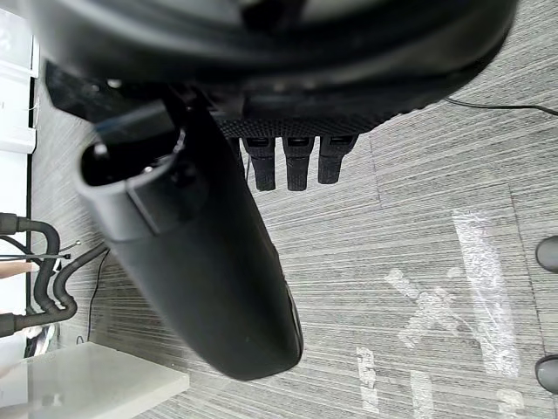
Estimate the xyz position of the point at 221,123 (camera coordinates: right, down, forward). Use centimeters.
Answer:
(-1.7, -2.5, 7.4)

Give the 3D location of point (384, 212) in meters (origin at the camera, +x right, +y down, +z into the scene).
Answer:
(0.244, -0.004, 0.634)

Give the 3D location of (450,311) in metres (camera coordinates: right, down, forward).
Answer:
(0.347, 0.201, 0.549)

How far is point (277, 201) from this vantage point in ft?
2.747

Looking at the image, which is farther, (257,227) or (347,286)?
(347,286)

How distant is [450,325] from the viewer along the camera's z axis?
0.548 meters

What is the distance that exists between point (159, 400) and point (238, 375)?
1182 mm

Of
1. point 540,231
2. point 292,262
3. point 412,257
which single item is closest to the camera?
point 540,231

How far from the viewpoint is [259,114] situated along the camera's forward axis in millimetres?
64

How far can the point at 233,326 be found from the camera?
6.4 cm

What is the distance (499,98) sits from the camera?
0.509m

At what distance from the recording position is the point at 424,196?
22.98 inches

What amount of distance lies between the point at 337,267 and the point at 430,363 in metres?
0.281

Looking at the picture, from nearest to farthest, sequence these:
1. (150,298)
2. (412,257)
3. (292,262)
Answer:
(150,298) < (412,257) < (292,262)

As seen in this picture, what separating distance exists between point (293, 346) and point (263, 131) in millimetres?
69

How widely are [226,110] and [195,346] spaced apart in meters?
0.060

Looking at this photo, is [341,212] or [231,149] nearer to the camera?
[231,149]

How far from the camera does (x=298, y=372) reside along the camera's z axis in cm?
76.8

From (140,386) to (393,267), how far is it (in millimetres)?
1030

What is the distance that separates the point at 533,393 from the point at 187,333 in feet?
2.243

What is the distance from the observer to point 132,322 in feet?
4.520

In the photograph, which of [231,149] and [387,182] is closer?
[231,149]

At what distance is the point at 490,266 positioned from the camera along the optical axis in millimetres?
511
